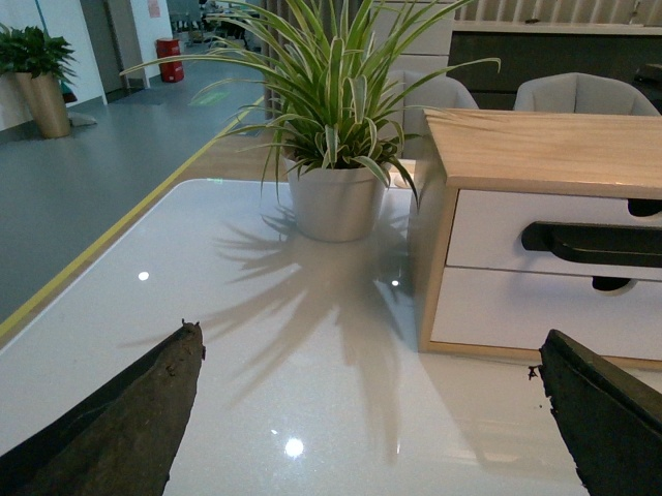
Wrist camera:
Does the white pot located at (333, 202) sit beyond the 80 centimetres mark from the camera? no
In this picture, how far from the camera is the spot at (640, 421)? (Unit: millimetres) The camera is 71 millimetres from the spot at (640, 421).
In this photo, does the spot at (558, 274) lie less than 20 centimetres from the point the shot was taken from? no
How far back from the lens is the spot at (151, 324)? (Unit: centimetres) The spot at (151, 324) sits about 49.3 centimetres away.
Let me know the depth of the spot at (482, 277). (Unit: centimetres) 38.8 centimetres from the camera.
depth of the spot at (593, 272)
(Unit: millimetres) I'd say 370 millimetres.
